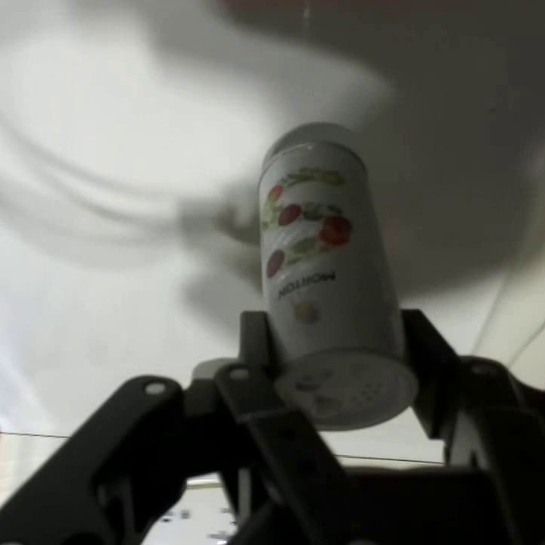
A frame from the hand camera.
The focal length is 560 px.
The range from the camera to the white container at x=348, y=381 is 14.4 centimetres.
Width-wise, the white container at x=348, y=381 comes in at 3.7 centimetres.
